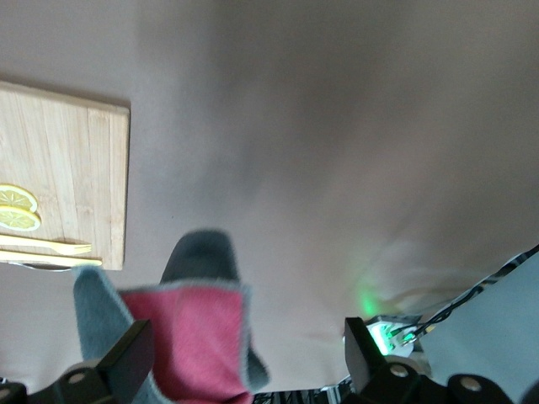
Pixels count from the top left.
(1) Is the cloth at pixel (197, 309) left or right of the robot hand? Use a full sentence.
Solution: For alignment with the cloth at pixel (197, 309), the direction of travel is left.
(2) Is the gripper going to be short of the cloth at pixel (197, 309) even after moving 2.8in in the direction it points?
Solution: No.
